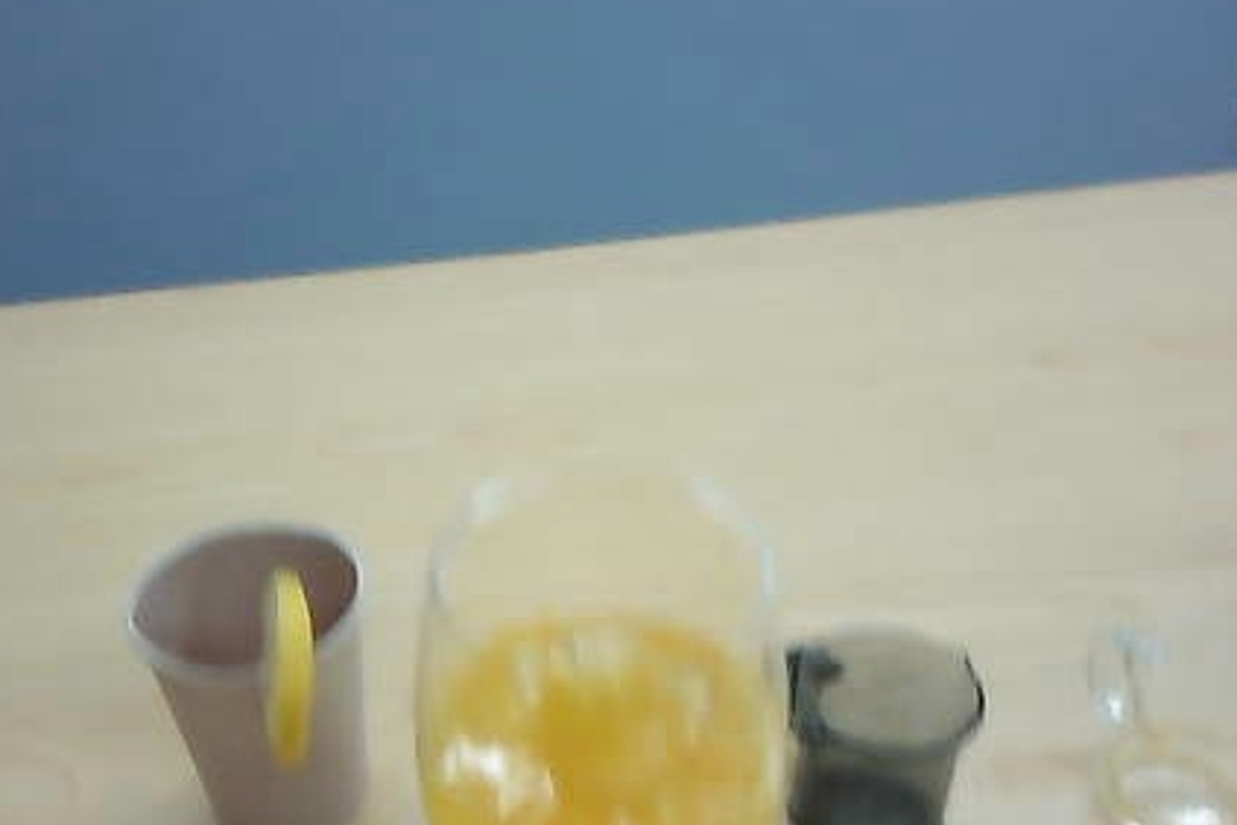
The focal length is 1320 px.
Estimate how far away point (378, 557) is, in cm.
57.0
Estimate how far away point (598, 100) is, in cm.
174.4
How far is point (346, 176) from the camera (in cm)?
172.6
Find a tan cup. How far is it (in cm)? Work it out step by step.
Position in the image: (252, 683)
Endpoints: (160, 689), (365, 685)
Span in pixels = sqrt((365 - 160)^2 + (689 - 685)^2) = 205 px
True span: about 6.2 cm
Distance = focal length * true span / span in pixels = 1320 * 6.2 / 205 = 39.9 cm
